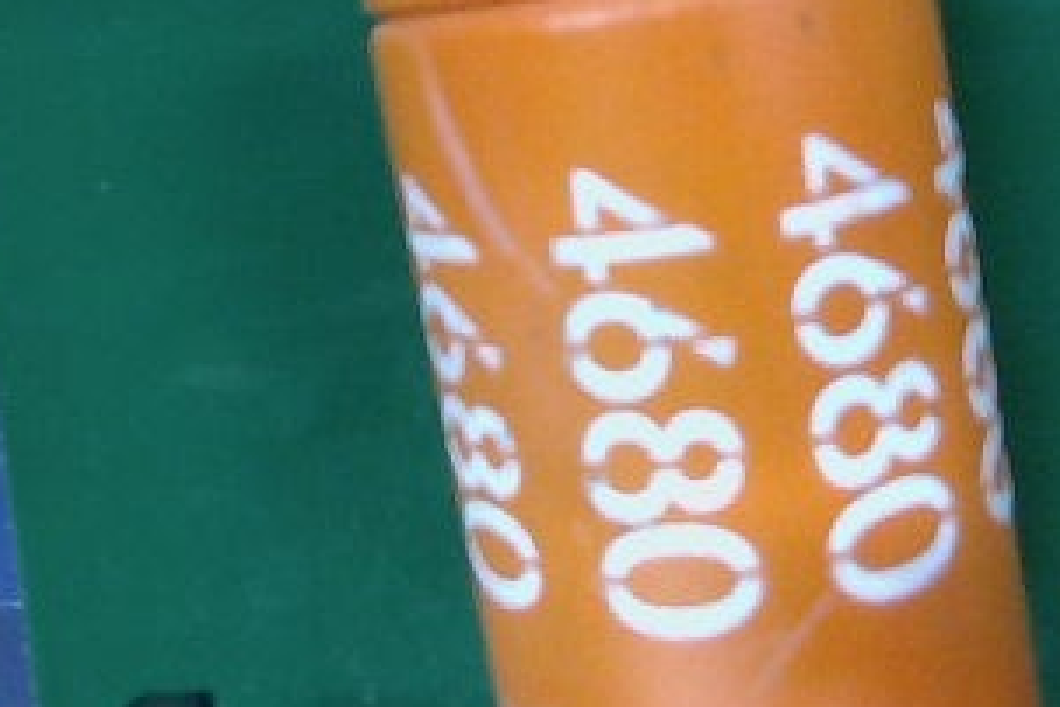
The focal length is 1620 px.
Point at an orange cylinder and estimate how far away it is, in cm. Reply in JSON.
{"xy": [683, 162], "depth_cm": 11.4}
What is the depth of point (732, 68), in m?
0.114
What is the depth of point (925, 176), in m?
0.122
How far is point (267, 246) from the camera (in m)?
0.159
